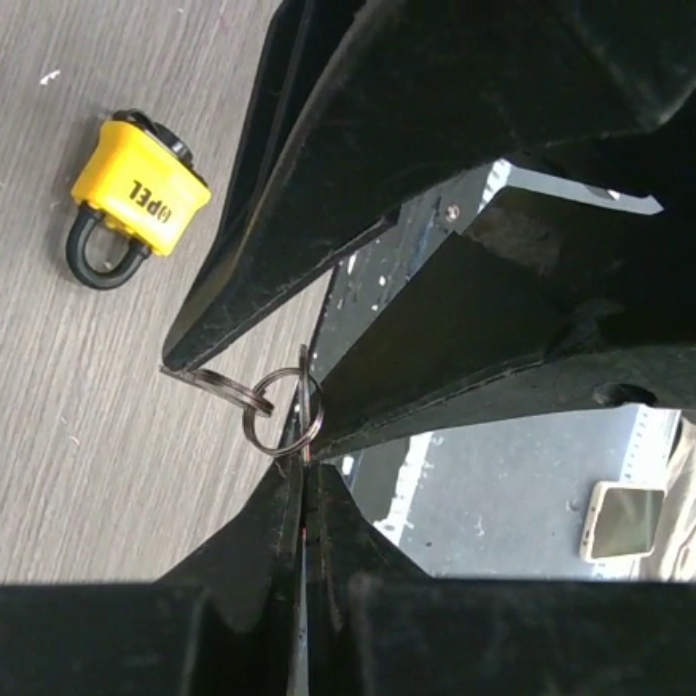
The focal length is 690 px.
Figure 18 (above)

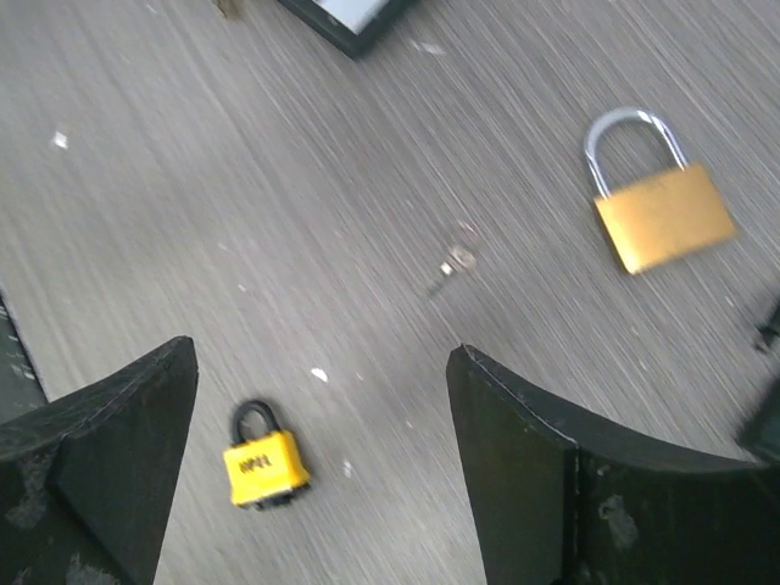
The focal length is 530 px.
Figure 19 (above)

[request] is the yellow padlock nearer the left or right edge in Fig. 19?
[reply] Right
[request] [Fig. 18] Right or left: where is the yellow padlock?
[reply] Left
